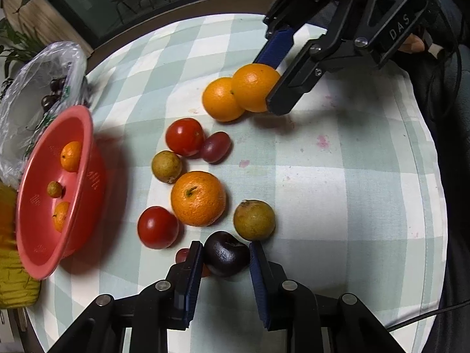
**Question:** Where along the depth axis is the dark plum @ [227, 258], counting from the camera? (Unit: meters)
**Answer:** Roughly 0.118 m

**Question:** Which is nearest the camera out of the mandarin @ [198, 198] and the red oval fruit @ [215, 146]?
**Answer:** The mandarin

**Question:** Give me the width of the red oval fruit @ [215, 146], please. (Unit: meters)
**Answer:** Roughly 0.020 m

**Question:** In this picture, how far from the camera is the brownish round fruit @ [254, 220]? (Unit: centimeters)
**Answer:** Roughly 11.8 cm

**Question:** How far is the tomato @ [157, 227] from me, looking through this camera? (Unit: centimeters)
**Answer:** Roughly 13.1 cm

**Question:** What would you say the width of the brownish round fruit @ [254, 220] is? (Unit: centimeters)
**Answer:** Roughly 2.7 cm

